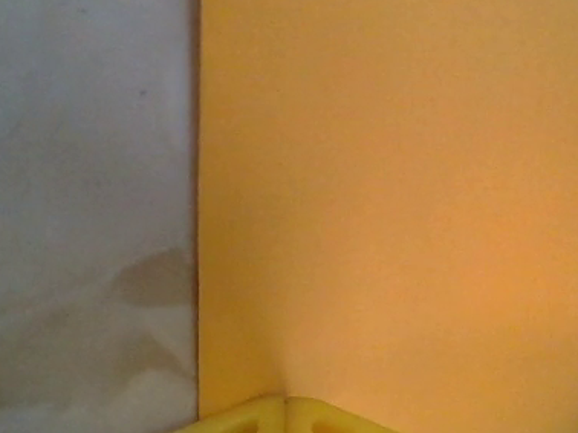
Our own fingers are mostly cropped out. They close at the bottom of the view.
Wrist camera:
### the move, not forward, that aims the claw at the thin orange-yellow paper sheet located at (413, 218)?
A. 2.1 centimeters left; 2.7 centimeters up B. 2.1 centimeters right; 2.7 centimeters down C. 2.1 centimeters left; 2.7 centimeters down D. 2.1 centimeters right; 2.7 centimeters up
D

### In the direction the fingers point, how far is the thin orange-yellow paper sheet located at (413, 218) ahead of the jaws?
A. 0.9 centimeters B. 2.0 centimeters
B

